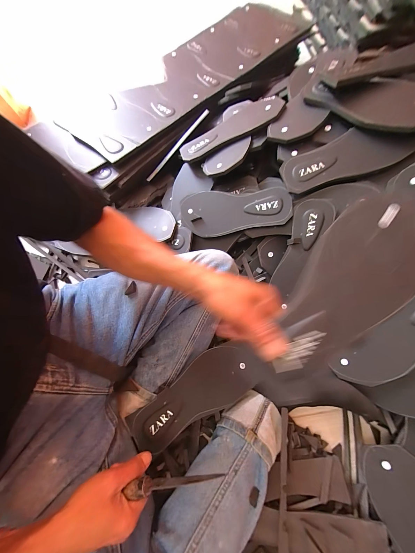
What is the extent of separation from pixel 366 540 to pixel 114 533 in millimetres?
378

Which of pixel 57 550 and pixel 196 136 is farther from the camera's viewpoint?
pixel 196 136

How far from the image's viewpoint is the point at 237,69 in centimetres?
59.4

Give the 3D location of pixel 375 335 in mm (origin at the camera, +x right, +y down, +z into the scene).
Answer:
(305, 108, 380)

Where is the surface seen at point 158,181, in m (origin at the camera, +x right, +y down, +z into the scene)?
(-0.134, -0.260, 0.573)

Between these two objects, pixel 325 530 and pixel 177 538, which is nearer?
pixel 177 538

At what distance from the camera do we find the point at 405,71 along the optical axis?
365 millimetres

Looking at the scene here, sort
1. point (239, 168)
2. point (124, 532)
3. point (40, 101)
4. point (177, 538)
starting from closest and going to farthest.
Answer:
point (124, 532) < point (177, 538) < point (239, 168) < point (40, 101)

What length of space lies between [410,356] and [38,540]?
0.544 m

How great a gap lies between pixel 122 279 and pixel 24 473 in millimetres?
301

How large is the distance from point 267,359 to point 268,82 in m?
0.724

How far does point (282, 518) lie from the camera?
1.078 ft

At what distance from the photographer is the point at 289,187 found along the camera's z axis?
1.379 feet

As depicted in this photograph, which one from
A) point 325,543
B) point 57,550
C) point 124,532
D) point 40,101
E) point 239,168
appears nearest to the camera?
point 57,550

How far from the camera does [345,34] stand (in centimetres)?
64.0

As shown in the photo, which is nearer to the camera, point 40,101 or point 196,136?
point 196,136

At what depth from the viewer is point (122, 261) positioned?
292 millimetres

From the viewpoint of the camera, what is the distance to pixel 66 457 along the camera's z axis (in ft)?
0.977

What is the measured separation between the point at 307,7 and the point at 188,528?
4.901 ft

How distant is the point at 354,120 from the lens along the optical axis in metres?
0.381

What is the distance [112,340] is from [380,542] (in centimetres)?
52.3

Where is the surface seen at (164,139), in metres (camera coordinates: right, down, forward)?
(-0.109, -0.349, 0.536)

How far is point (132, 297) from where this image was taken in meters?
0.393
